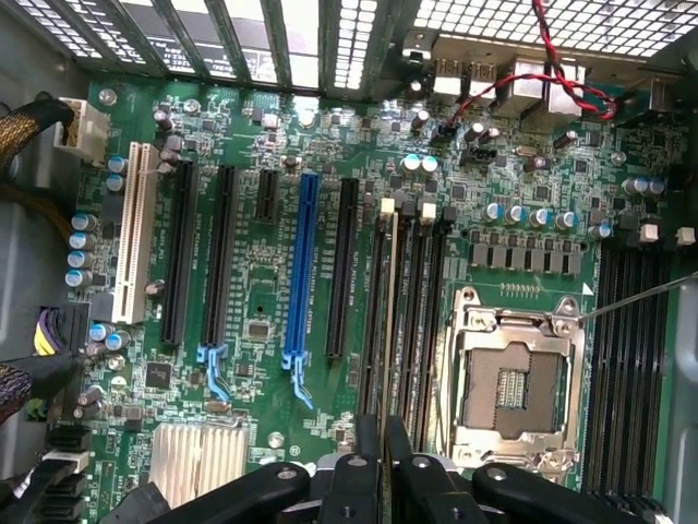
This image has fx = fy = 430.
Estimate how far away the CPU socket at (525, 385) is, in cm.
23.9
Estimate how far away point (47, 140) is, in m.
0.194
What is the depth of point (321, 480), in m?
0.105
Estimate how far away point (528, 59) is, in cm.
20.3
